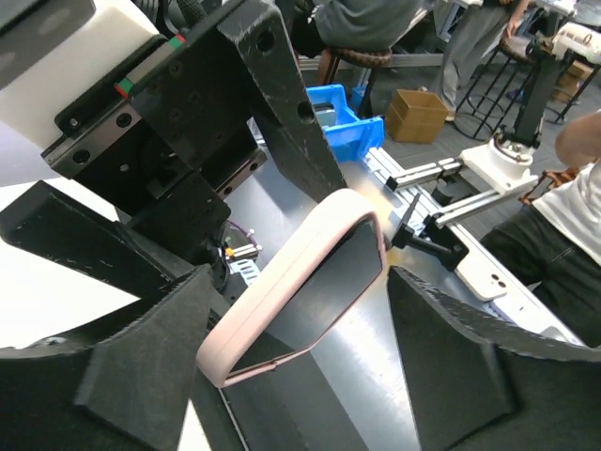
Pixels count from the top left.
How distant is the phone at (300, 290) from the gripper fingertips? Reply in plain English. Answer: The phone at (300, 290) lies roughly 28 mm from the fingertips.
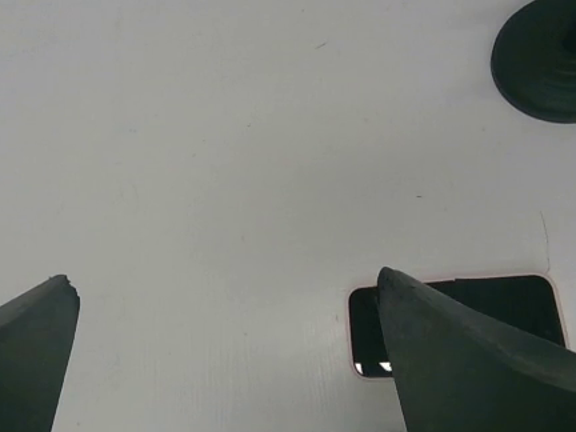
How distant is the phone stand at (575, 54) from the gripper fingertips? Reply in plain English. Answer: The phone stand at (575, 54) lies roughly 390 mm from the fingertips.
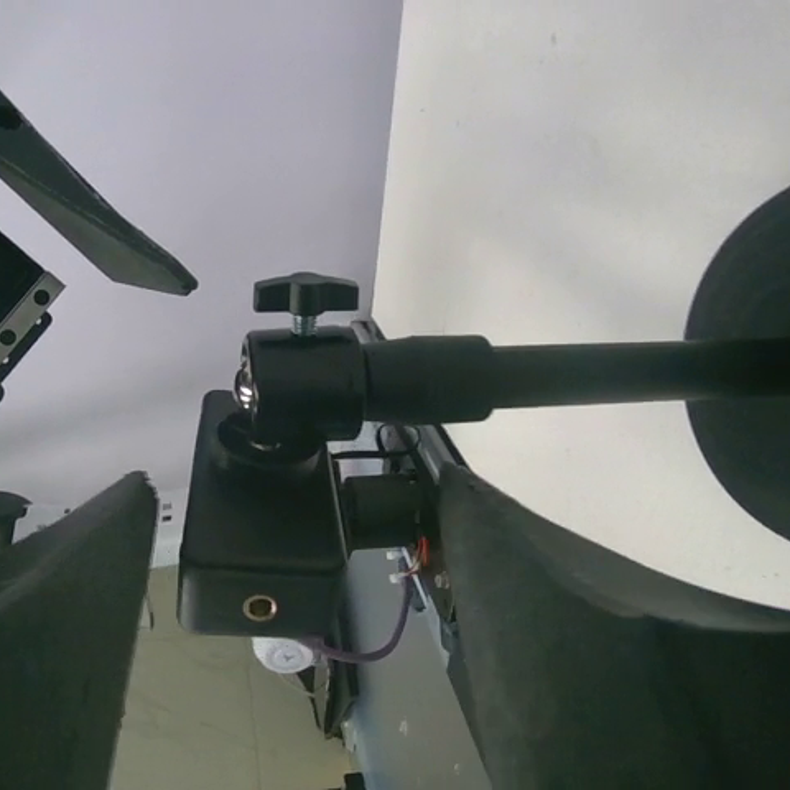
How distant is the black clamp block at (260, 527) from the gripper fingertips? Reply in plain English. Answer: The black clamp block at (260, 527) lies roughly 15 mm from the fingertips.
